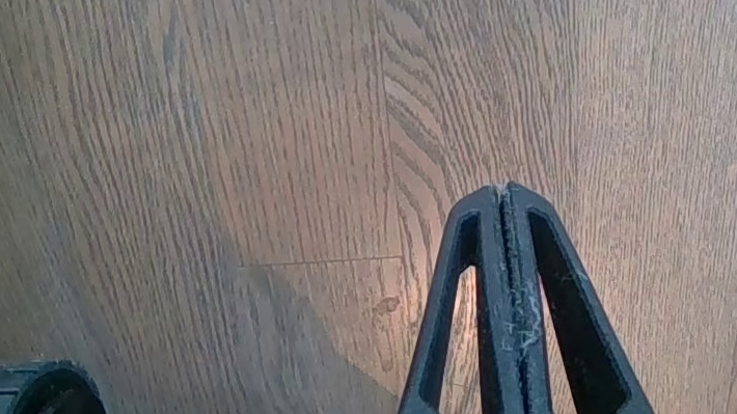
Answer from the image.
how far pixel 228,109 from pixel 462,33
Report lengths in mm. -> About 163 mm
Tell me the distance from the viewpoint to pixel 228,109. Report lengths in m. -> About 0.463 m
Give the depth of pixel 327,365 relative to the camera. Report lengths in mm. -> About 527 mm
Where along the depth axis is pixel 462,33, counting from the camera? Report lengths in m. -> About 0.423 m
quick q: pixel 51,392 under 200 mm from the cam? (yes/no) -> No
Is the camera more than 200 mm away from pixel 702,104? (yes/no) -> Yes
